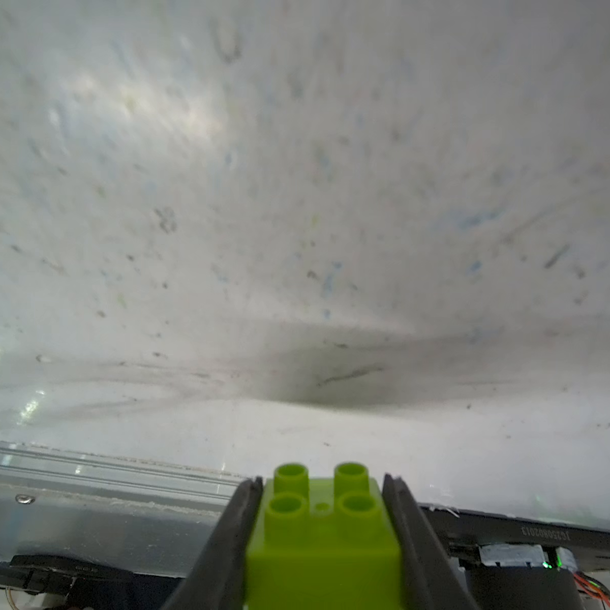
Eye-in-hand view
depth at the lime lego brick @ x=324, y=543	6.8 cm
